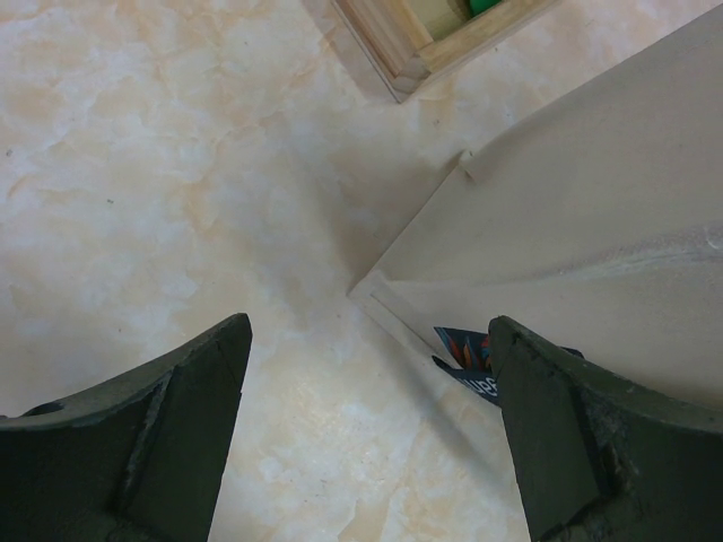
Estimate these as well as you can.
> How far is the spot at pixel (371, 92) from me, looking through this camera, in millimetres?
322 millimetres, roughly.
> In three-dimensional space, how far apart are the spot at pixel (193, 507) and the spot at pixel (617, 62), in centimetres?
46.5 centimetres or so.
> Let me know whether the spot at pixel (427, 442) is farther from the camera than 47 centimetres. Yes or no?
no
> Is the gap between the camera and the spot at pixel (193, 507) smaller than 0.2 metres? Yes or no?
yes
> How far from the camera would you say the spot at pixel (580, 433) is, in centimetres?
That's 8.5 centimetres.
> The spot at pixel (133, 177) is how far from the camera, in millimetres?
Approximately 271 millimetres.
